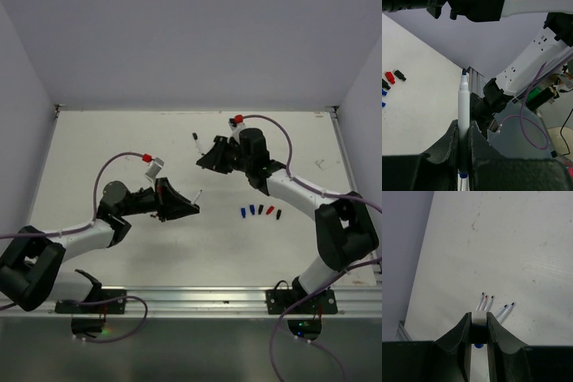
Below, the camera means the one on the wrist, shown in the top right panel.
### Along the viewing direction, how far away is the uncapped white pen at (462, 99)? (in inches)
Approximately 4.6 inches.

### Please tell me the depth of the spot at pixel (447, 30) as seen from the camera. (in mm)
Approximately 663 millimeters.

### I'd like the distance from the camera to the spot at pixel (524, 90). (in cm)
Approximately 80.5 centimeters.

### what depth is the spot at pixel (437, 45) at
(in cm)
Approximately 69.8 centimeters.

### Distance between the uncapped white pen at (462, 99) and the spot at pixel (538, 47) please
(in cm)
Approximately 33.2 centimeters.

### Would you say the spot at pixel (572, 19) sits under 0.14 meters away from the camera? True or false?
False.

